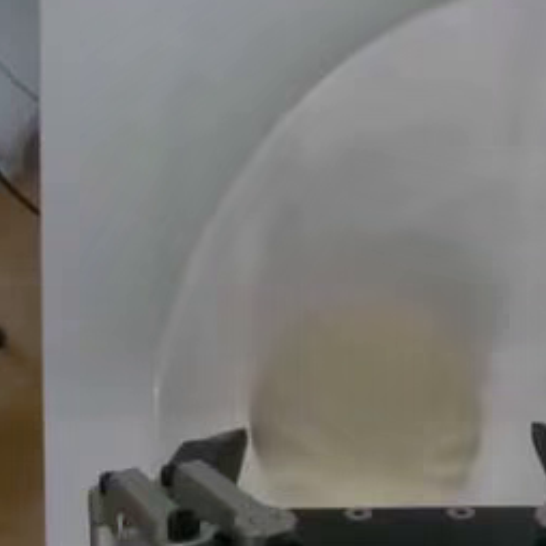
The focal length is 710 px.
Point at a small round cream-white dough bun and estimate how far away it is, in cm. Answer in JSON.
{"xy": [366, 398], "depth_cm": 24.5}
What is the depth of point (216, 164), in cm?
24.5
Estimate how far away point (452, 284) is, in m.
0.244
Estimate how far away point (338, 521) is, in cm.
16.4
